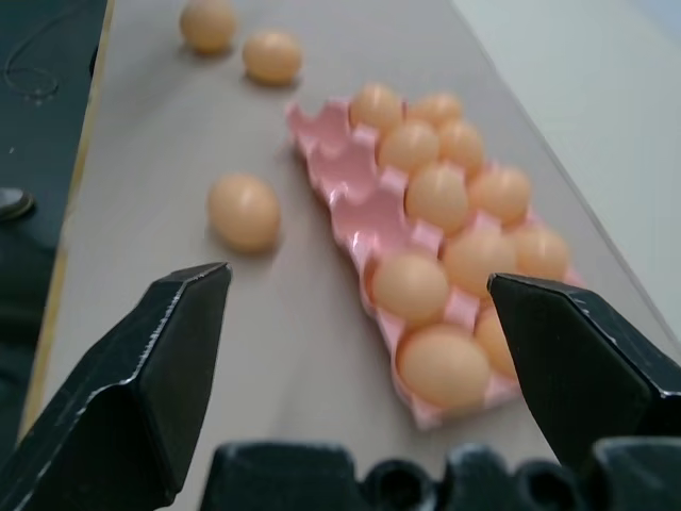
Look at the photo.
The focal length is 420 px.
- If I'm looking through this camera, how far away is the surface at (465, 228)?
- 0.260 m.
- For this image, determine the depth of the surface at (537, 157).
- 0.372 m.
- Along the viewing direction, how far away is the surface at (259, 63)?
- 0.336 m.
